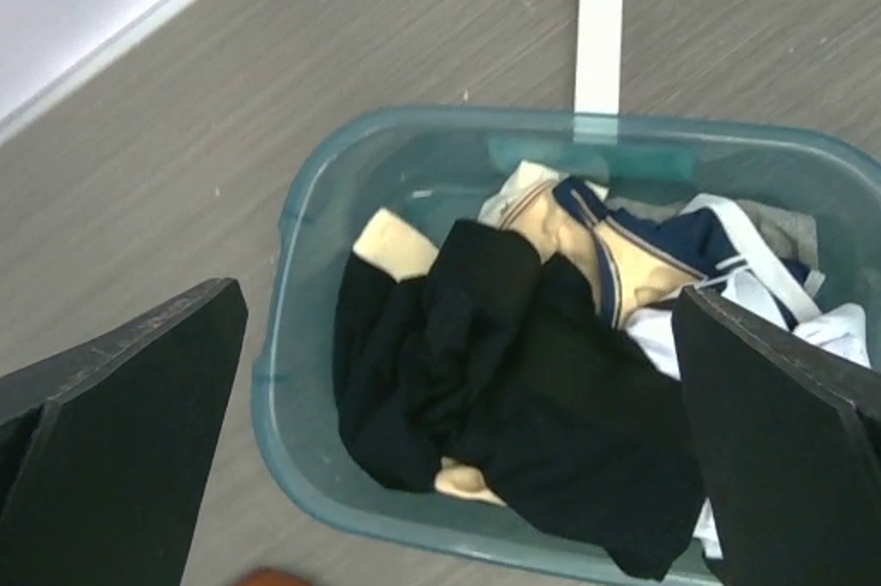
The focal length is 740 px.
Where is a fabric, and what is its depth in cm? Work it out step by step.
Location: (489, 379)
Edges: (483, 499), (570, 261)
Apparent span = √((570 − 483)² + (499 − 261)²) = 253 px
True span ≈ 13.8 cm
Distance = focal length × true span / apparent span = 740 × 13.8 / 253 = 40.4 cm
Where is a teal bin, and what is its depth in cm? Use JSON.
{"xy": [419, 161], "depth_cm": 49.2}
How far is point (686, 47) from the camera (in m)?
0.516
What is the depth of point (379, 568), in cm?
48.1
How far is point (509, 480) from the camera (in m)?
0.386
